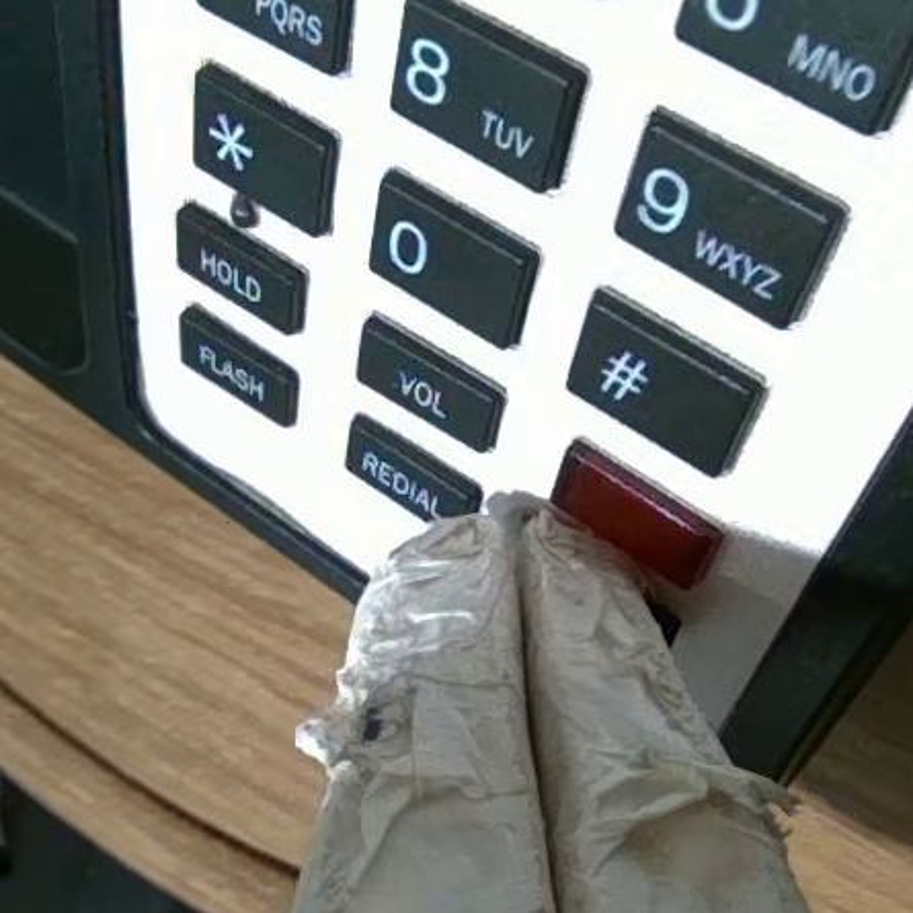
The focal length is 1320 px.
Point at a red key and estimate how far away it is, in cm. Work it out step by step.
Location: (634, 515)
Edges: (561, 470), (708, 568)
Size in pixels = √((708 - 561)² + (568 - 470)²) = 177 px
True size ≈ 1.5 cm
Distance from the camera = focal length × true size / size in pixels = 1320 × 1.5 / 177 = 11.2 cm
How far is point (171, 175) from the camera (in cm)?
11.7
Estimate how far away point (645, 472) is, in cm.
10.7
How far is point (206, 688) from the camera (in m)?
0.227
